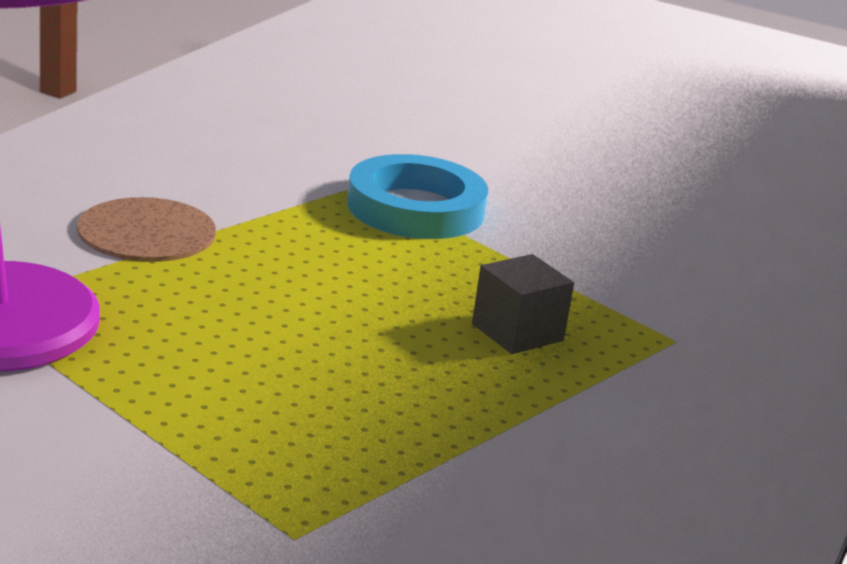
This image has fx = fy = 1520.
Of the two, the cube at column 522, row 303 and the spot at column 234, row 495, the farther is the cube at column 522, row 303.
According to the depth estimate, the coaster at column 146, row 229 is 1.152 m from the camera.
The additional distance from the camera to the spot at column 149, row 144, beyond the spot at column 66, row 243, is 0.182 m.
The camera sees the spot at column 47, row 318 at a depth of 0.990 m.
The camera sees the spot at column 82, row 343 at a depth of 0.987 m.
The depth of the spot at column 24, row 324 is 0.979 m.
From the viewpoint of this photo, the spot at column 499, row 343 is 1.064 m away.
